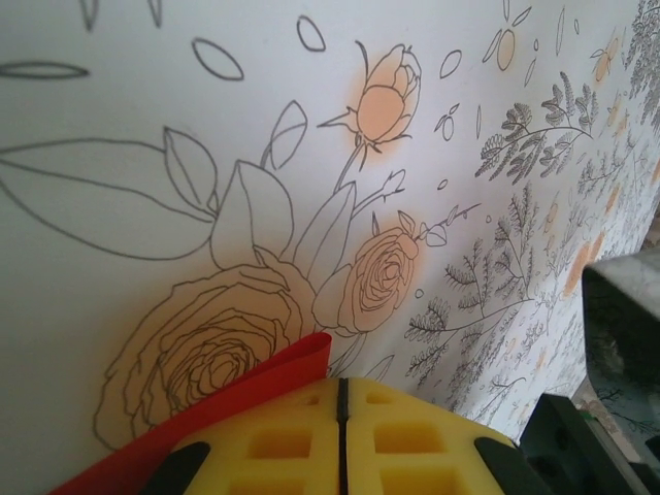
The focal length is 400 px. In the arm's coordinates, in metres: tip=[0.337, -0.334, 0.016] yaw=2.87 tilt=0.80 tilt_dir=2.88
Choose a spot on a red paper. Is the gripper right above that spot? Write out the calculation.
Red paper: pixel (122, 473)
Going straight down, the gripper lands at: (335, 390)
Error right in the image ≈ -0.045 m
Error up in the image ≈ 0.017 m (measured parallel to the ground, though from here the point appears below the landing spot)
Image right, in the arm's axes = (cos(yaw), sin(yaw)) = (cos(2.87), sin(2.87)) = (-0.963, 0.268)
Image up, in the arm's axes = (-sin(yaw), cos(yaw)) = (-0.268, -0.963)
Move = error right × image right + error up × image up = -0.045 × (-0.963, 0.268) + 0.017 × (-0.268, -0.963) = (0.039, -0.028) m
Target = tip + move = (0.337, -0.334) + (0.039, -0.028) = (0.376, -0.362) m
Distance to move = √(0.039² + (-0.028)²) = 0.048 m
Lined up (within 0.02 m)? 0.048 ≥ 0.02, so no
